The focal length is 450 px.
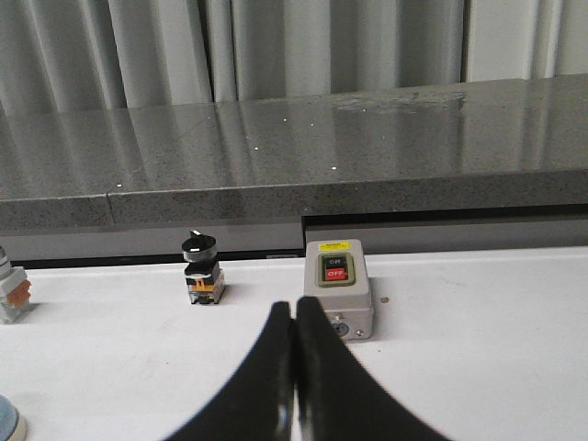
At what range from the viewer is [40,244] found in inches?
22.29

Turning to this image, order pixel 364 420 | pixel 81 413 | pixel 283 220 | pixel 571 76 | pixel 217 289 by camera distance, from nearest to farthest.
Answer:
pixel 364 420, pixel 81 413, pixel 217 289, pixel 283 220, pixel 571 76

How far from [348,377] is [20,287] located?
0.49 m

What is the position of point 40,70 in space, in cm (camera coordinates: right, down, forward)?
(-62.8, -35.0, 114.7)

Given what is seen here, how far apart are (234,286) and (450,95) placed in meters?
0.66

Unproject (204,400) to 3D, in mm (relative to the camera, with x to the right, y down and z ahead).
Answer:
(-67, 148, 353)

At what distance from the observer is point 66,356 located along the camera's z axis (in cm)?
41.6

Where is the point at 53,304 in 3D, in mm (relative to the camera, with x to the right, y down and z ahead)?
(-258, 103, 496)

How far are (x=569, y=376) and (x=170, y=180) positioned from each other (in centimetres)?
44.4

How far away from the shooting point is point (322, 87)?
3.578ft

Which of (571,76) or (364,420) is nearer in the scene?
(364,420)

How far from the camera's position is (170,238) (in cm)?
54.8

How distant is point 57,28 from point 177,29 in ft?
0.99

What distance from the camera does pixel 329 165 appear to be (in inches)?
22.02

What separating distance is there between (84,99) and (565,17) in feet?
3.74

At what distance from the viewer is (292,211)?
514 mm

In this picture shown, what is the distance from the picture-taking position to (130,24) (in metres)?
1.05

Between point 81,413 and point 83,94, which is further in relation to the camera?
point 83,94

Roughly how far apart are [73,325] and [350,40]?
2.904 ft

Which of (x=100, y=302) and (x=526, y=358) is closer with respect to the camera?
(x=526, y=358)

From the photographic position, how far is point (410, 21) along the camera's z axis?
1.03 m

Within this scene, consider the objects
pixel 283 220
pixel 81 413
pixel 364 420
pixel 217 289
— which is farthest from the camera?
pixel 283 220

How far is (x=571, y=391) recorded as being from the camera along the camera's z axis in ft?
1.08
